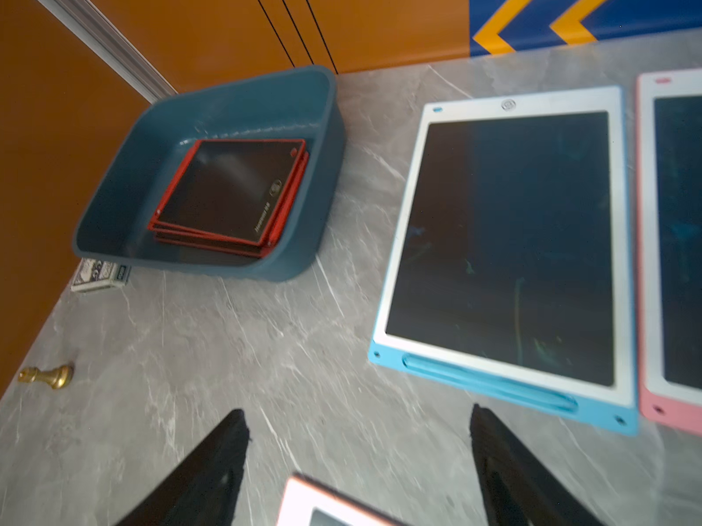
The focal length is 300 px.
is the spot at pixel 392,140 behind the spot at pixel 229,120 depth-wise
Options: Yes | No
No
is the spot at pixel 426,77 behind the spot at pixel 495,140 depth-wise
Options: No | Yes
Yes
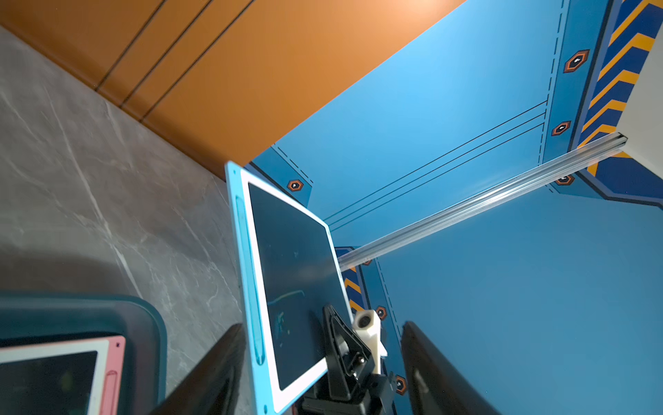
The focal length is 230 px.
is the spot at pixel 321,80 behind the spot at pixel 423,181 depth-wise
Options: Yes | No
No
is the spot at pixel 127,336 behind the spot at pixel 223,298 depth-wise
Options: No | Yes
No
